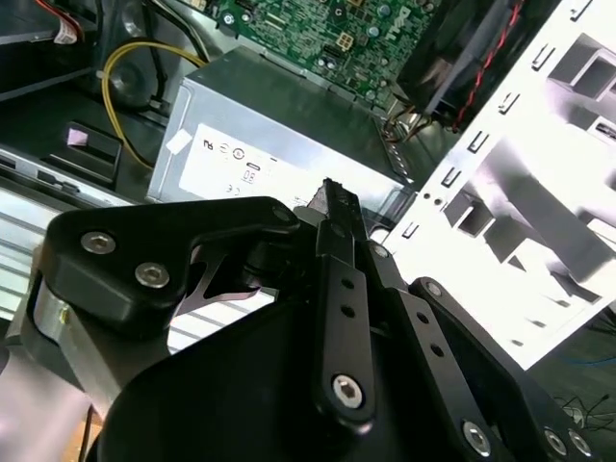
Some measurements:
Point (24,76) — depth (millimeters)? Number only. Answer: 253
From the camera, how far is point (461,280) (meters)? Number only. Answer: 0.451
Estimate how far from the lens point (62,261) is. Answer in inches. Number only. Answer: 2.8
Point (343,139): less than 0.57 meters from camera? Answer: yes
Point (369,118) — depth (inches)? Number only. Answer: 12.6
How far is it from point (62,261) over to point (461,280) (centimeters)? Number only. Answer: 44.7
